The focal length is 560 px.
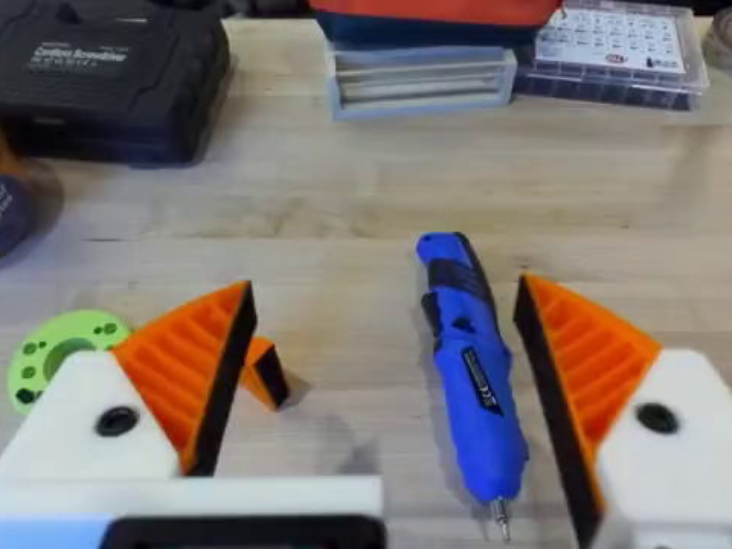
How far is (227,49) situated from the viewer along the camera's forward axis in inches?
23.16

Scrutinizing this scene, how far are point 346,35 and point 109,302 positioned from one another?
0.323m

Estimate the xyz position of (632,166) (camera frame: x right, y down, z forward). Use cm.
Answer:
(25.5, -10.3, 52.7)

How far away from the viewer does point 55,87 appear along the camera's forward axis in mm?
503

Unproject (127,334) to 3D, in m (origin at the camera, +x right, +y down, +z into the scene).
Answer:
(-0.180, 0.045, 0.425)

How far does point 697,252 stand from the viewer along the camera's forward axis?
47.6cm

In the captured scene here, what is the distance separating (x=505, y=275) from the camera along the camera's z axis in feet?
1.530

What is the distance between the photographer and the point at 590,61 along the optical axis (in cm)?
55.2

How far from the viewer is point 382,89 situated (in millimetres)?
546

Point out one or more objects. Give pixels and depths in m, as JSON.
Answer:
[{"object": "blue screwdriver", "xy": [471, 366], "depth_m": 0.380}]

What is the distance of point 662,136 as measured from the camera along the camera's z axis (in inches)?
21.51

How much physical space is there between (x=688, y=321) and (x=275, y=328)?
0.331m

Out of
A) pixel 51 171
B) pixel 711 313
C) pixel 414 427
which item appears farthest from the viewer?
pixel 51 171

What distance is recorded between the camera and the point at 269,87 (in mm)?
590

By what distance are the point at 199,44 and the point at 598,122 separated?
1.319ft

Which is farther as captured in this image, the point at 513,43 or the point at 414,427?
the point at 513,43

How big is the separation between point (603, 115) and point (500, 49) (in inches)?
5.02

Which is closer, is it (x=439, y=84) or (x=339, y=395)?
(x=339, y=395)
